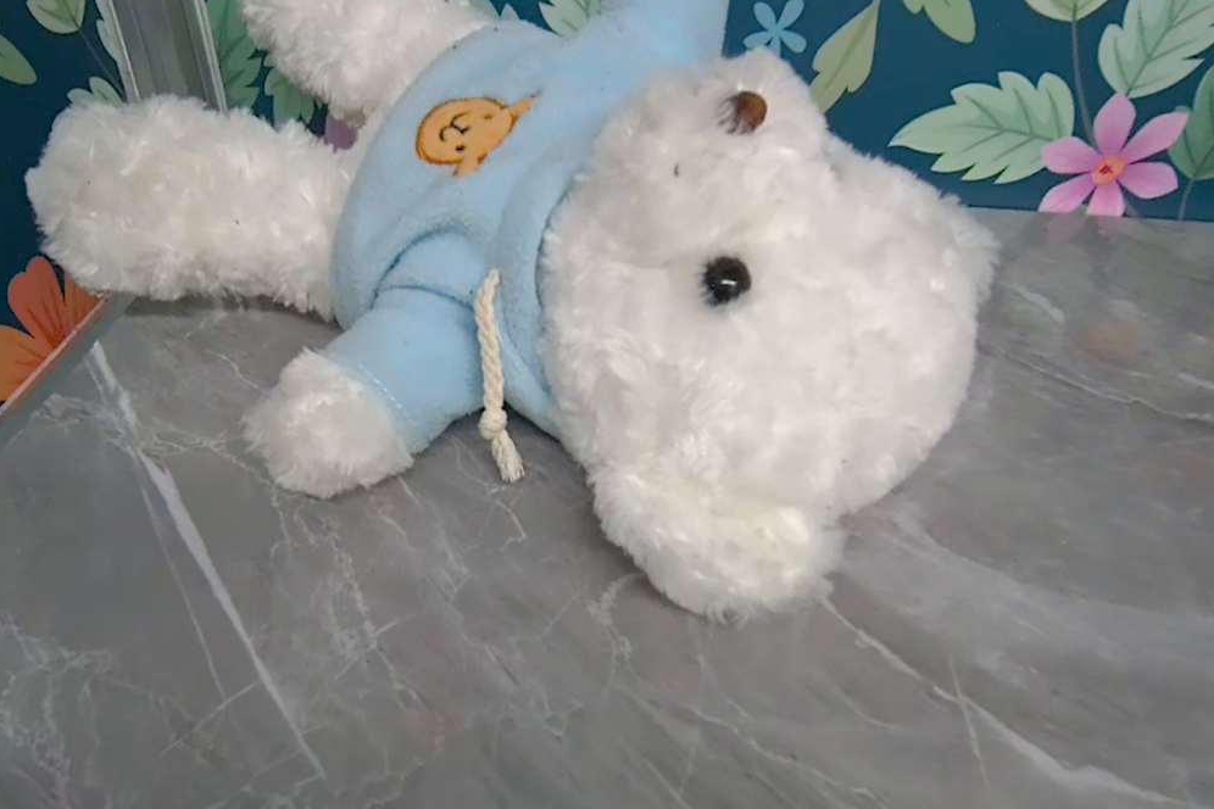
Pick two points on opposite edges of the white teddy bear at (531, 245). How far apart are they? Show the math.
True size ≈ 19.8 cm
Endpoints: (322, 495), (726, 13)
Size in pixels = sqrt((726 - 322)^2 + (495 - 13)^2) = 629 px
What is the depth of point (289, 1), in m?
0.308
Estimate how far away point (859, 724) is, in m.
0.201
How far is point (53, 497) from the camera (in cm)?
26.4
